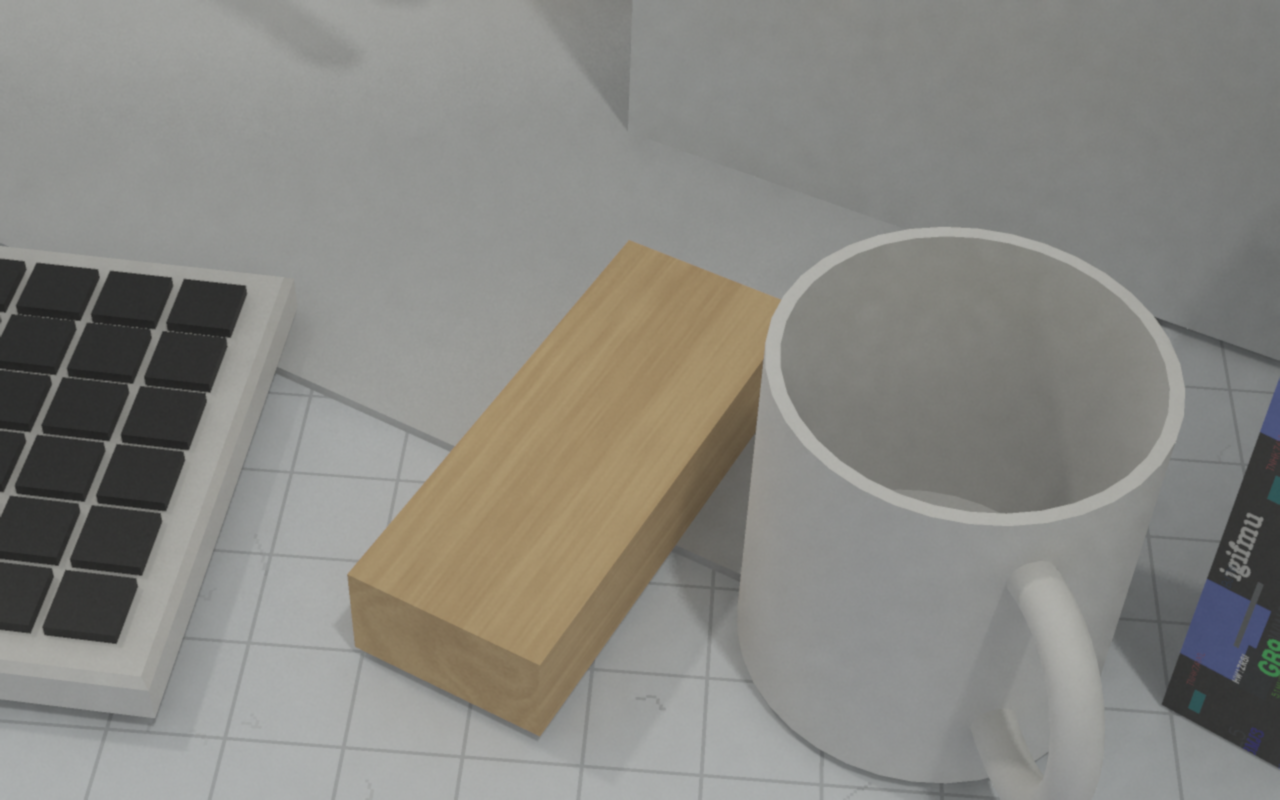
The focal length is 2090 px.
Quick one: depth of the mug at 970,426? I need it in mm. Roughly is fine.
Around 483 millimeters
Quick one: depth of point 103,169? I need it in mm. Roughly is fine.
Around 579 millimeters
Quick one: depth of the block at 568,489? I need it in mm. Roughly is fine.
Around 469 millimeters
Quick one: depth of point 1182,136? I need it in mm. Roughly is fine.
Around 511 millimeters
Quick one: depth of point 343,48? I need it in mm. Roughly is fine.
Around 621 millimeters
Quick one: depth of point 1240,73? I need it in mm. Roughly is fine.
Around 492 millimeters
